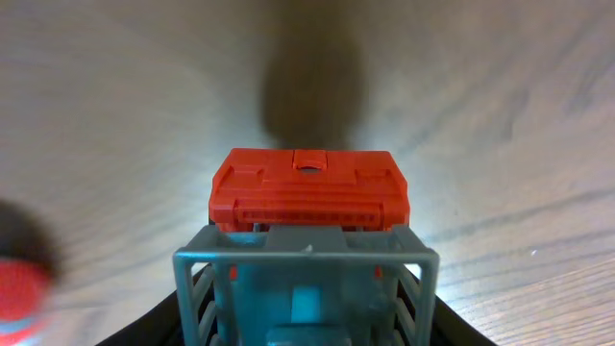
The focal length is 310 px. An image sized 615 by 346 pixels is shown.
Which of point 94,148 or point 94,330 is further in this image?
point 94,330

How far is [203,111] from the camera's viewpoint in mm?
146

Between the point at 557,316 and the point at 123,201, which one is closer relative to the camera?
the point at 123,201

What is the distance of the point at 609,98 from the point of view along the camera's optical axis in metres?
0.14

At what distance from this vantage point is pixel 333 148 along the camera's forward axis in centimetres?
15.2

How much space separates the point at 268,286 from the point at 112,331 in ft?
0.65

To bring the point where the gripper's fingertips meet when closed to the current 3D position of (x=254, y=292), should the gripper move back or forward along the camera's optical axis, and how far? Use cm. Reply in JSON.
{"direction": "back", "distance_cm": 2.4}

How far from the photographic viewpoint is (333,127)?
14.8 cm

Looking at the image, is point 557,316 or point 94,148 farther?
point 557,316

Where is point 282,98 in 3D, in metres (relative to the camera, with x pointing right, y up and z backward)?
(-0.010, 0.033, -0.143)

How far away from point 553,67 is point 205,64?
0.15 metres

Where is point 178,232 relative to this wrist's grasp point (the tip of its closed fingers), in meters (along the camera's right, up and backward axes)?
(-0.070, 0.001, -0.079)

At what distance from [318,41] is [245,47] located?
3.2 cm

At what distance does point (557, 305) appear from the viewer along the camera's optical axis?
18.9cm

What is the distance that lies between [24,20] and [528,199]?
0.25m

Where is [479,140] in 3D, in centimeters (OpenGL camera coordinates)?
(8.4, 1.5, -14.9)

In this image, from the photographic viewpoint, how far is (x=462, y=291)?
7.33 inches

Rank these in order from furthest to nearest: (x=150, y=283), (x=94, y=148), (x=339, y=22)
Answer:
1. (x=150, y=283)
2. (x=94, y=148)
3. (x=339, y=22)

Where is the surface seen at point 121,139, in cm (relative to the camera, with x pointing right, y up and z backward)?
(-9.0, 1.6, -15.3)

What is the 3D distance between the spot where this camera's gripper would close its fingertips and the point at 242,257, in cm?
3.8

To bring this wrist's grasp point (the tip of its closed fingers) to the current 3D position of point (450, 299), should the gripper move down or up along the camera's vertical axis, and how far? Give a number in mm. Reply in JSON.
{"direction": "down", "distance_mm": 43}

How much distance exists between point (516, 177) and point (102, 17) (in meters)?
0.21

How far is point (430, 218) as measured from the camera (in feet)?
0.55

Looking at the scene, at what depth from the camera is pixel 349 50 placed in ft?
0.44

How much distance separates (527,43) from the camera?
0.431 feet

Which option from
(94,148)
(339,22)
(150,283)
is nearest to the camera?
(339,22)
